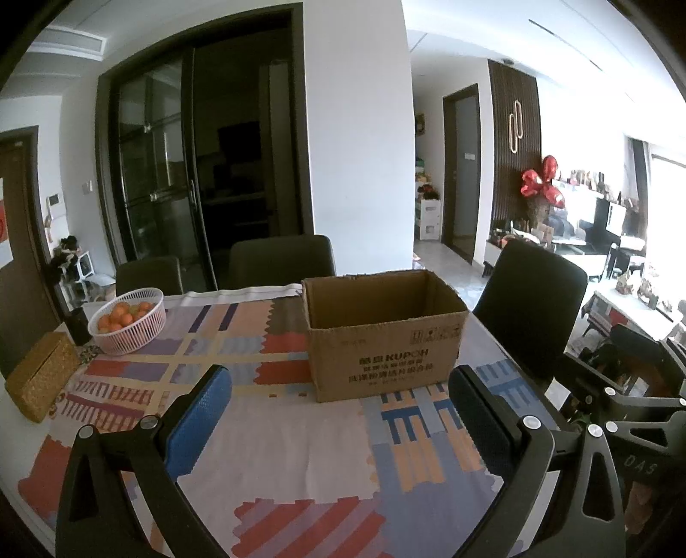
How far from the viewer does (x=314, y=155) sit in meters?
1.299

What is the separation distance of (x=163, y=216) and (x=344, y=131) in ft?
4.361

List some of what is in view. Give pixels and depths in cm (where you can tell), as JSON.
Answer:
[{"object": "woven straw-coloured case", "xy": [40, 382]}, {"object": "open-topped box", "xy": [386, 339], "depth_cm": 34.0}, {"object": "patchwork tablecloth", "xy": [274, 429], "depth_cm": 34.8}]

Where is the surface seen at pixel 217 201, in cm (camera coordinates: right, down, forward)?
(-81.7, -59.9, 155.2)

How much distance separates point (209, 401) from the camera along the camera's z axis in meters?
0.086

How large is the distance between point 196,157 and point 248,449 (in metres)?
1.728

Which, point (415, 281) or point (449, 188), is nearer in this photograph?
point (415, 281)

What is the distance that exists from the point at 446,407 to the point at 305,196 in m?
1.310

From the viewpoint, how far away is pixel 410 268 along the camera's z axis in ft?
5.424

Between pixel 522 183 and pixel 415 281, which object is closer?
pixel 415 281

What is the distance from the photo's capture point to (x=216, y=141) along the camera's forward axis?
4.510 ft

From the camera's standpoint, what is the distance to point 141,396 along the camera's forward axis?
377 mm

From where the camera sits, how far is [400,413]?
1.201 feet

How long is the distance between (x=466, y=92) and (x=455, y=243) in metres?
2.107

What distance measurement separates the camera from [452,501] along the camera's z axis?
224mm

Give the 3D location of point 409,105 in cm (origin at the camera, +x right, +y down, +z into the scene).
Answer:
(39.6, -105.3, 118.9)

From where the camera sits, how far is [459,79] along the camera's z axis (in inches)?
84.93
